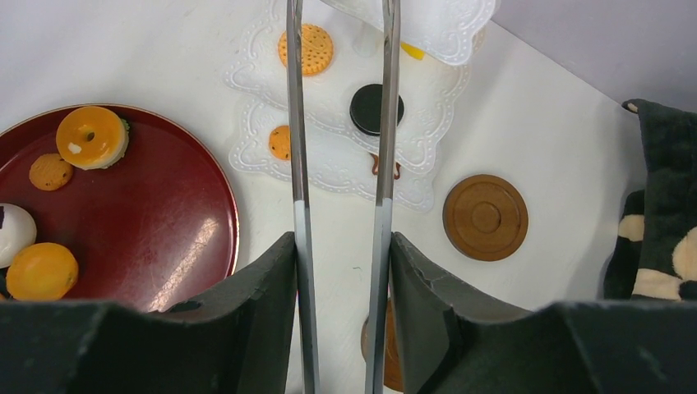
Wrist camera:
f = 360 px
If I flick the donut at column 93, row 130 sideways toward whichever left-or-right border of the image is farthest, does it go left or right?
Right.
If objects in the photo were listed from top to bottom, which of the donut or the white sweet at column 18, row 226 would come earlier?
The donut.
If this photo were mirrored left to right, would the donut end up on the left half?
No.
